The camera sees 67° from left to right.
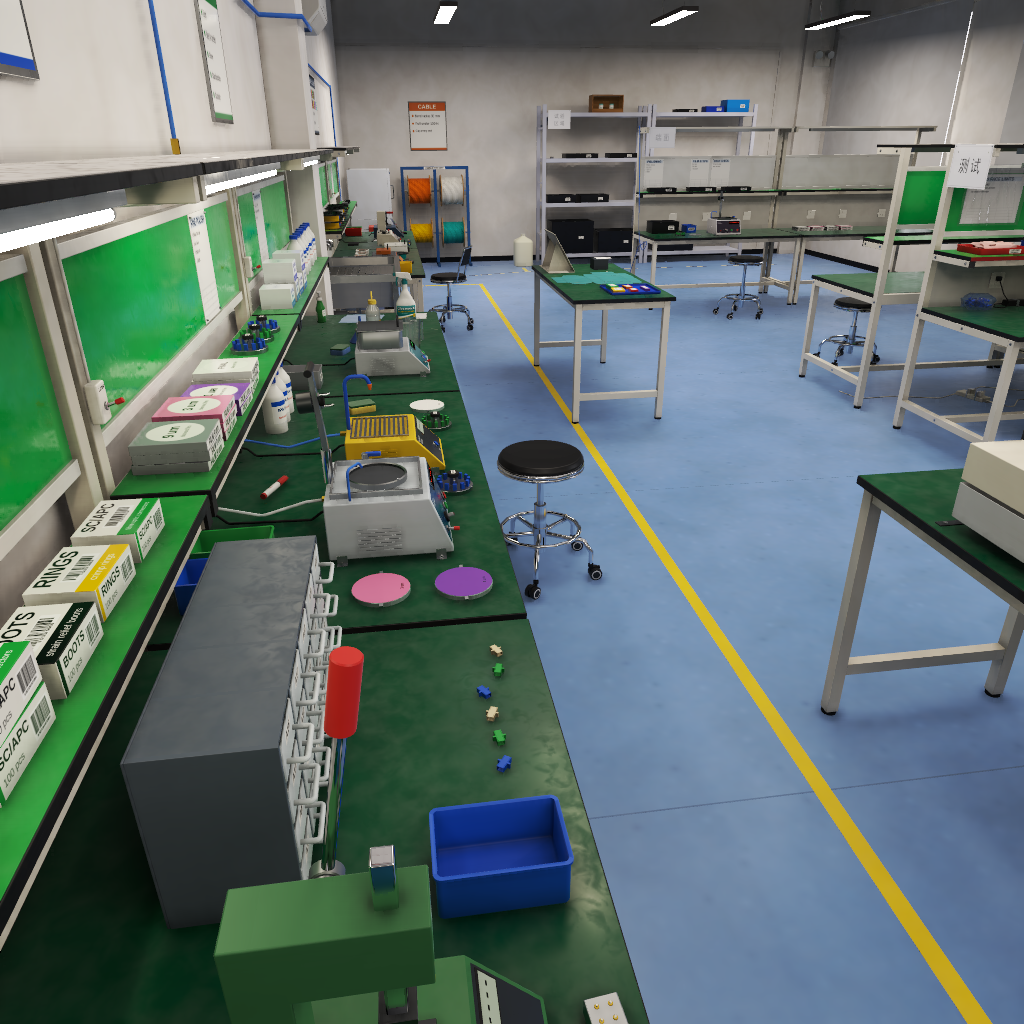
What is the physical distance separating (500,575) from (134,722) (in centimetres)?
78.5

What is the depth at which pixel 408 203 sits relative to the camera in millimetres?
11421

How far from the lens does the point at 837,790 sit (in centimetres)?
216.7

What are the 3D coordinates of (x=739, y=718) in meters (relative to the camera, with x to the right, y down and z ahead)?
(0.712, 0.646, 2.440)

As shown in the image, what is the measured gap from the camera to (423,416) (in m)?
2.689

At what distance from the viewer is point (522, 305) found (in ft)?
28.399

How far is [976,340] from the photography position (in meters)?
7.005

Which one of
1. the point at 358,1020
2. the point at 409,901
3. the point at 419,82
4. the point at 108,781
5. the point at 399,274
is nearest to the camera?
the point at 409,901

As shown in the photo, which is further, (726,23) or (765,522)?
(726,23)

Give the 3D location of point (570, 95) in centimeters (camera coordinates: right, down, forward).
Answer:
(83.5, -594.5, 1112.7)

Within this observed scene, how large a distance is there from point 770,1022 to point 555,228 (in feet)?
35.853

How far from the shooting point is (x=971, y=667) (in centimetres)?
266.8

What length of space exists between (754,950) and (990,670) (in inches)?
53.14

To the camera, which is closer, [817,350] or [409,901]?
[409,901]

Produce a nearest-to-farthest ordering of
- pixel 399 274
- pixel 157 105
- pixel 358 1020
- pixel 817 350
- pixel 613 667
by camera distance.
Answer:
pixel 358 1020 < pixel 157 105 < pixel 613 667 < pixel 399 274 < pixel 817 350

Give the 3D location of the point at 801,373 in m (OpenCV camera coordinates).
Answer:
(2.202, -1.053, 5.930)

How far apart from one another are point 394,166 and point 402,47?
1.490 m

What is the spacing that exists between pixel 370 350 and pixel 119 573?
2.282 m

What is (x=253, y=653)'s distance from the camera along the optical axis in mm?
1040

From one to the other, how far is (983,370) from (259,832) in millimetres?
6694

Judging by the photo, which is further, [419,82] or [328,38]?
[419,82]

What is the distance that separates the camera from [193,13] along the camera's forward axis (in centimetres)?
255.8

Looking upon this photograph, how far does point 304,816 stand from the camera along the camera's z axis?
1019 millimetres
